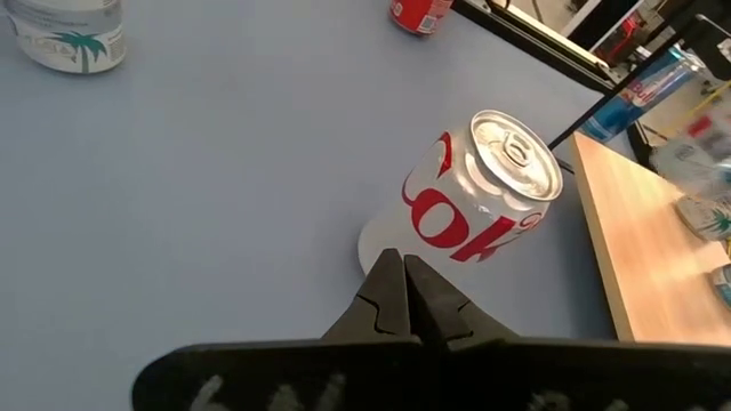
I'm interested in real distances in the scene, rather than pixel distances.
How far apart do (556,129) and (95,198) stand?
0.51 meters

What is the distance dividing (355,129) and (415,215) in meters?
0.15

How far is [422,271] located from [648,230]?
36.5 centimetres

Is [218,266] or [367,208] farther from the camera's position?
[367,208]

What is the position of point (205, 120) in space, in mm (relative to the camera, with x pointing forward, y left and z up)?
(262, 118, 62)

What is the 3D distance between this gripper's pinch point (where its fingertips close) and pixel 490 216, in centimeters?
7.6

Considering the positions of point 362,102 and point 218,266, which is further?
point 362,102

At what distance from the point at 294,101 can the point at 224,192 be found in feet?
0.37

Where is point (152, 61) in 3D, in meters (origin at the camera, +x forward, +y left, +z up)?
(0.271, 0.162, 0.108)

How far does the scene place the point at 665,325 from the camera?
0.28 m

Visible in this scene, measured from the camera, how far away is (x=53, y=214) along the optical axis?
190mm

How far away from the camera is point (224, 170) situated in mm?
246

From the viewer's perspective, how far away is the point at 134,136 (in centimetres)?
23.2

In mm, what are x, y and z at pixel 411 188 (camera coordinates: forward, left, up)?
(196, -22, 10)

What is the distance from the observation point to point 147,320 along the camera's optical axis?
0.594ft

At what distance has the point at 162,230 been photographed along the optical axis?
0.21 meters

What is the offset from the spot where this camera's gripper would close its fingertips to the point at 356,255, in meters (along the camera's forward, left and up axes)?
(0.144, 0.020, -0.014)

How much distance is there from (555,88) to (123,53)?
1.826ft

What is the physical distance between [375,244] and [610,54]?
4150mm

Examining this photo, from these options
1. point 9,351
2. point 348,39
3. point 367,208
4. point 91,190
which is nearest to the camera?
point 9,351

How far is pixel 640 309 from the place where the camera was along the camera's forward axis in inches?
10.98

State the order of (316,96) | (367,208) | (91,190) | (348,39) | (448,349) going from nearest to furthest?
(448,349) < (91,190) < (367,208) < (316,96) < (348,39)

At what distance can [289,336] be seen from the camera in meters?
0.20

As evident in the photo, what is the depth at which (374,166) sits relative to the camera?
308 millimetres

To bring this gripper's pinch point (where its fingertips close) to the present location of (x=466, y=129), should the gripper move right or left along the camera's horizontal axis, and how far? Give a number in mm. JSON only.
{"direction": "right", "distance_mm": 35}

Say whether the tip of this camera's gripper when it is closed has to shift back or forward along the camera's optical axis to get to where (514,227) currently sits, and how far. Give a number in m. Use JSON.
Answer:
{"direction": "forward", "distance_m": 0.064}

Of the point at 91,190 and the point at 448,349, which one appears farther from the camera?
the point at 91,190
